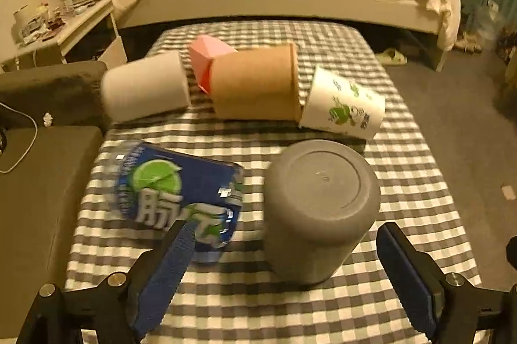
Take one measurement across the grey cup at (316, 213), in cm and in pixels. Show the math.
Physical size ≈ 6.2 cm
Edges: (263, 213), (378, 214)
Size in pixels = √((378 − 263)² + (214 − 213)²) = 115 px
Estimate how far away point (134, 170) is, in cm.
17.9
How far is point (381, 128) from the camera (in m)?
0.32
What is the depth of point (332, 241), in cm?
13.0
